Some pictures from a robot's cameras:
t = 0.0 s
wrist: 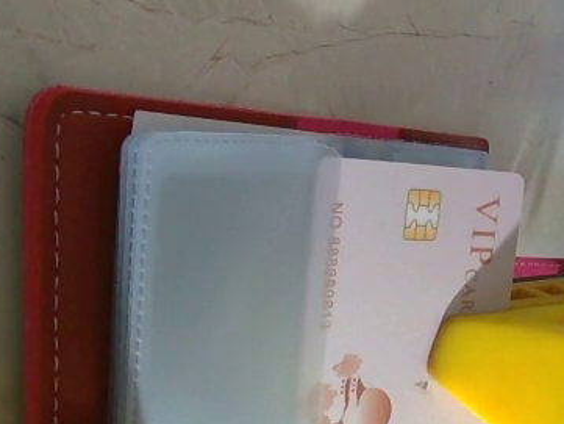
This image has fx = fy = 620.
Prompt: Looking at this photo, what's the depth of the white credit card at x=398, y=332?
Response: The white credit card at x=398, y=332 is at a depth of 13.6 centimetres.

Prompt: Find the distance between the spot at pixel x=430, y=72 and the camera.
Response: Measured from the camera, the spot at pixel x=430, y=72 is 17.6 centimetres away.

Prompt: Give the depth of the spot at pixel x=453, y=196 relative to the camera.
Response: From the viewpoint of this photo, the spot at pixel x=453, y=196 is 13.5 centimetres away.

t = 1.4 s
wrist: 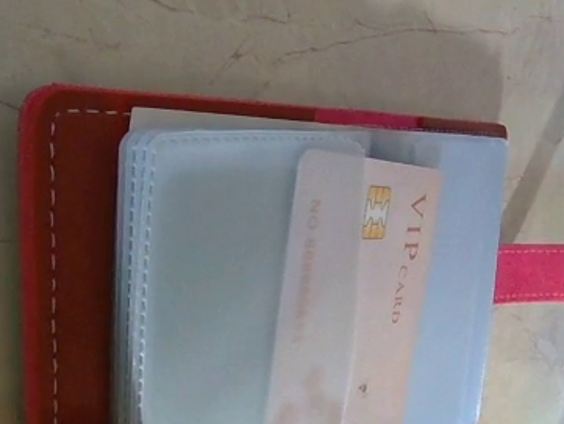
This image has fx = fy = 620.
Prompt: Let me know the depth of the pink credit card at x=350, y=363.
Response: The pink credit card at x=350, y=363 lies at roughly 13.0 centimetres from the camera.

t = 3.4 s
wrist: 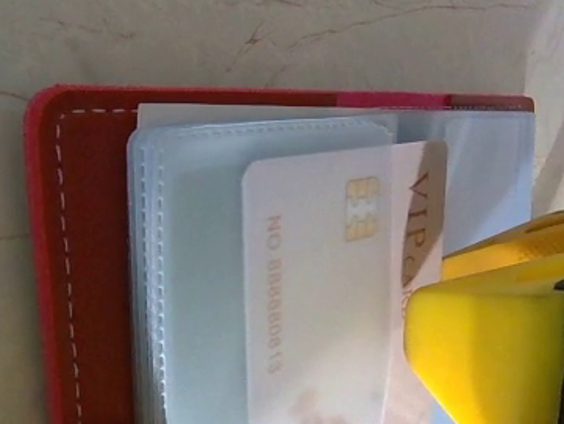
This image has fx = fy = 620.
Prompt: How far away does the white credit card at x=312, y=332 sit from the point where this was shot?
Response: Relative to the camera, the white credit card at x=312, y=332 sits at a depth of 10.7 centimetres.

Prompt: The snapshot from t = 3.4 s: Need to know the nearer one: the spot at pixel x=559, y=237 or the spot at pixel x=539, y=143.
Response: In the depth comparison of the spot at pixel x=559, y=237 and the spot at pixel x=539, y=143, the closer one is the spot at pixel x=559, y=237.

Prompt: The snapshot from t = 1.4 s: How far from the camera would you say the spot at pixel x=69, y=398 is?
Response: The camera's distance to the spot at pixel x=69, y=398 comes out to 8.9 centimetres.

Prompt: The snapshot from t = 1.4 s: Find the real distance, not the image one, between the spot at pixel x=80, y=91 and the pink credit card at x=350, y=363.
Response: Measured in 3D, the distance from the spot at pixel x=80, y=91 to the pink credit card at x=350, y=363 is 7.8 centimetres.

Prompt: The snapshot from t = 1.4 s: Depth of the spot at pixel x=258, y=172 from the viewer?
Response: From the look of it, the spot at pixel x=258, y=172 is 10.0 centimetres from the camera.

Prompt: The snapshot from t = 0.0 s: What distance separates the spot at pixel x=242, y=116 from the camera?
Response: In camera coordinates, the spot at pixel x=242, y=116 has a depth of 11.7 centimetres.

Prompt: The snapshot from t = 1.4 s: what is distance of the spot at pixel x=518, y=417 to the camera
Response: The spot at pixel x=518, y=417 has a depth from the camera of 26.6 centimetres.

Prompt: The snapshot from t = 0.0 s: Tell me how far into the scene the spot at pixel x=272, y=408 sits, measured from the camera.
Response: The spot at pixel x=272, y=408 appears at a camera distance of 11.5 centimetres.

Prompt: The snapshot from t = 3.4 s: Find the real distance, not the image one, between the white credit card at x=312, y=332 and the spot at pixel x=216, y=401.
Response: The white credit card at x=312, y=332 and the spot at pixel x=216, y=401 sit about 2.2 centimetres from each other.

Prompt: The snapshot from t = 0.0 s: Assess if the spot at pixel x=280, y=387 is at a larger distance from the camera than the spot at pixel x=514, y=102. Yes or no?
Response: No.

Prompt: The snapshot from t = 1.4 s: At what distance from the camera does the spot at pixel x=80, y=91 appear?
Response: Seen from the camera, the spot at pixel x=80, y=91 lies at a depth of 8.6 centimetres.

